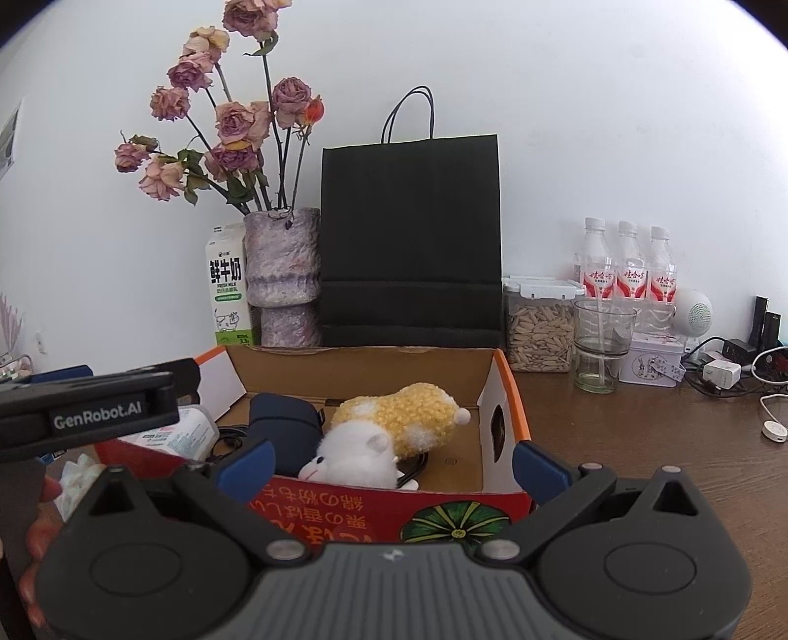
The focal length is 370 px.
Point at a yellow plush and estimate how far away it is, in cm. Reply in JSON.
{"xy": [419, 416], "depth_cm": 26.7}
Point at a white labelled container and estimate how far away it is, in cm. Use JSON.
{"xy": [646, 347], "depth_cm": 41.4}
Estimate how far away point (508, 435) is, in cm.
23.9
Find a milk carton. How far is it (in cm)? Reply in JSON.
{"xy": [234, 321], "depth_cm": 58.2}
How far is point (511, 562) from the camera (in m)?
0.052
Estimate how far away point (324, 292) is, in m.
0.513
